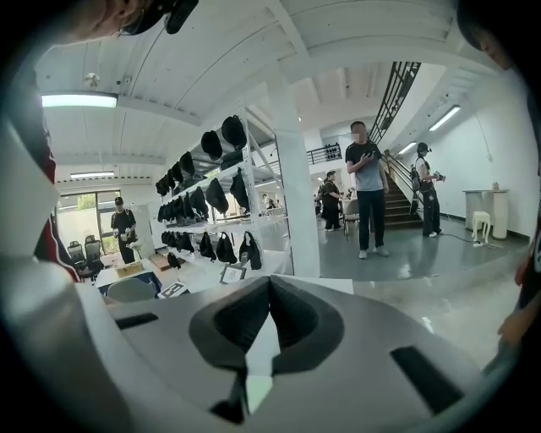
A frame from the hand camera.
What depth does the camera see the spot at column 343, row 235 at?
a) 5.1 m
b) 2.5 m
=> b)
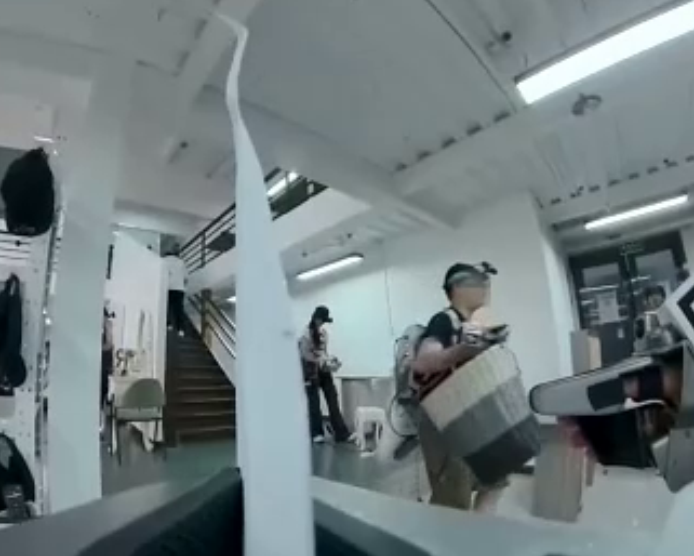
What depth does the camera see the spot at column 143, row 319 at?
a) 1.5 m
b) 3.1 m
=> b)
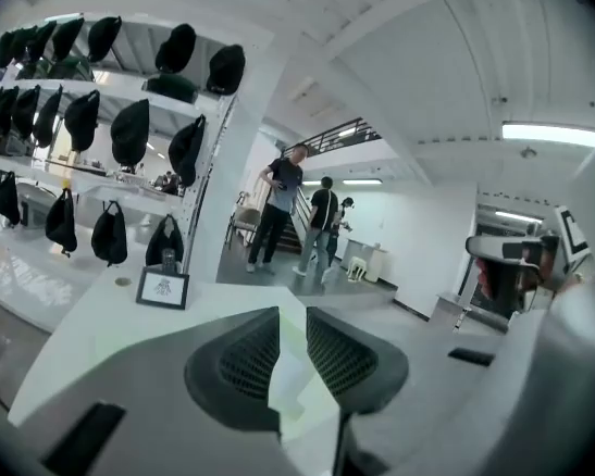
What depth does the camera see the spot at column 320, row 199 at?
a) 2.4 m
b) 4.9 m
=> a)
